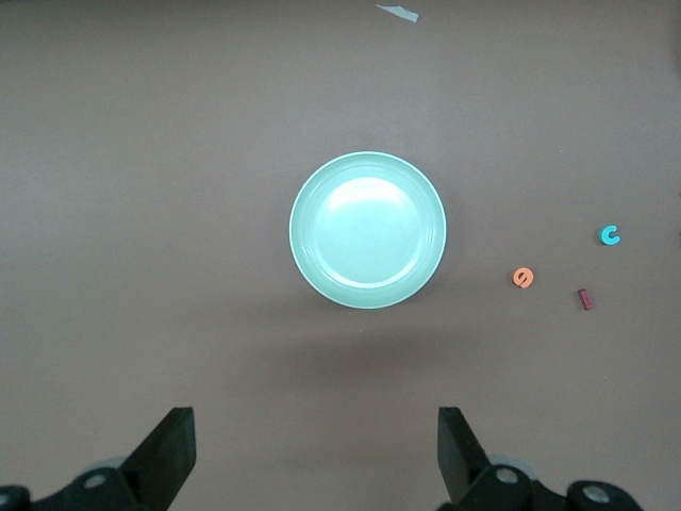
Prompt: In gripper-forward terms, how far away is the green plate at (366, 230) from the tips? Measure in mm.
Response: 382

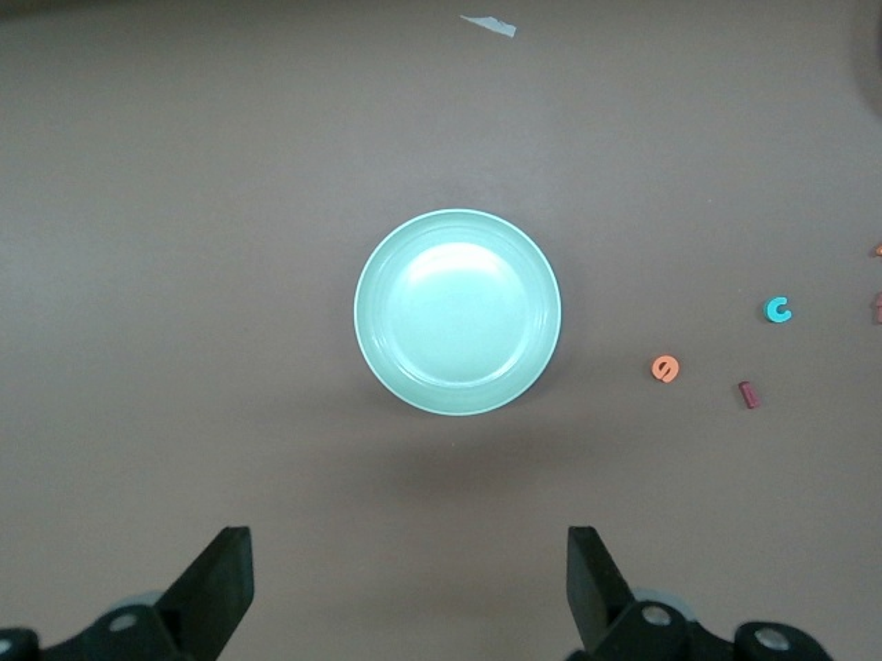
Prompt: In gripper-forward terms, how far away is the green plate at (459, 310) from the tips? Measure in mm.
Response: 371

